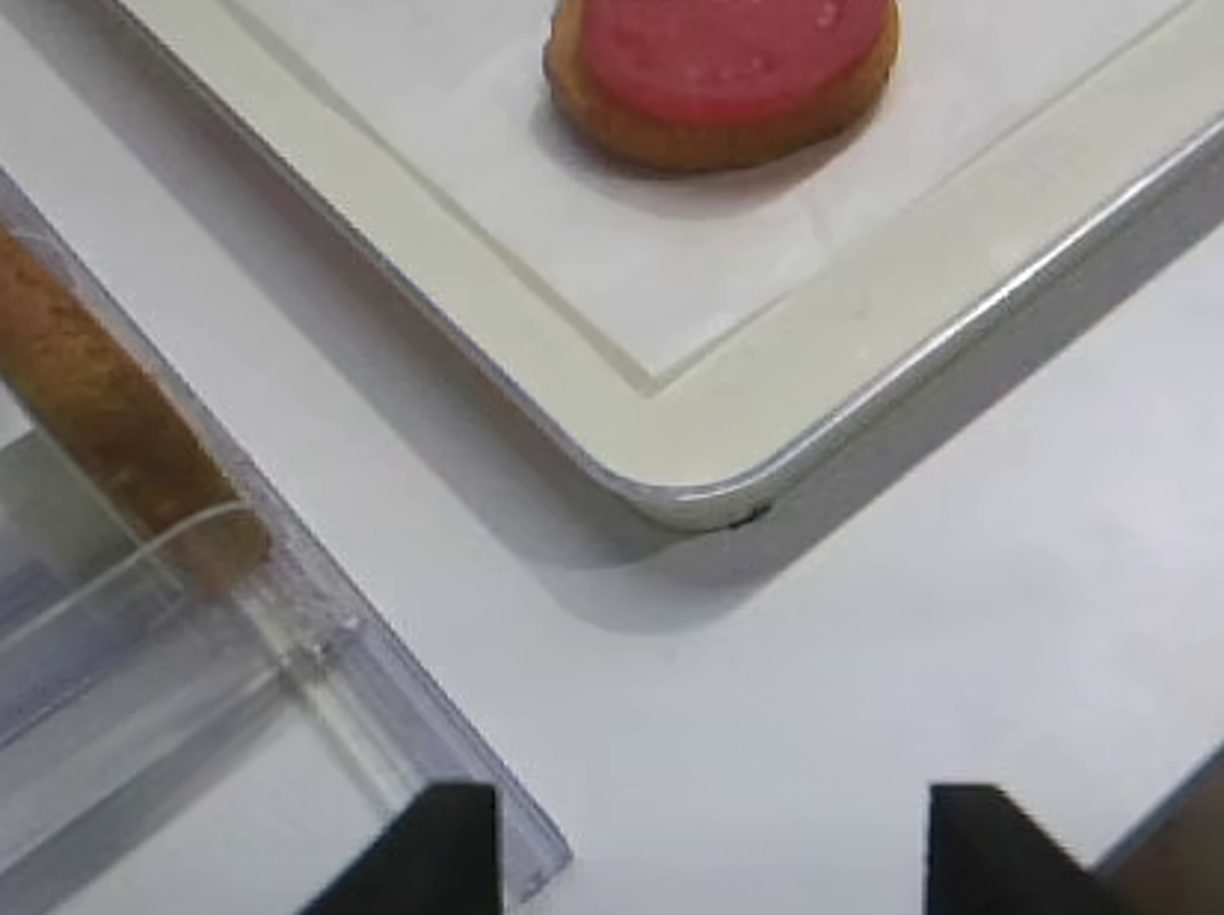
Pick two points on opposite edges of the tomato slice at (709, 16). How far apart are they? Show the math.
Actual span ~ 8.0 cm
Opposite edges: (585, 16), (884, 16)
Span in the image = 884 - 585 = 299 px
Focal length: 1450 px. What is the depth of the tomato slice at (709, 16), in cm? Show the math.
Depth = focal length * actual span / span in the image = 1450 * 8.0 / 299 = 38.8 cm
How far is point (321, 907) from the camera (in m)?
0.094
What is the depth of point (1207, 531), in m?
0.317
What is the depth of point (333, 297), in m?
0.383
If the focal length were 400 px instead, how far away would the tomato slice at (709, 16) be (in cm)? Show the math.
Depth = focal length * actual span / span in the image = 400 * 8.0 / 299 = 10.7 cm
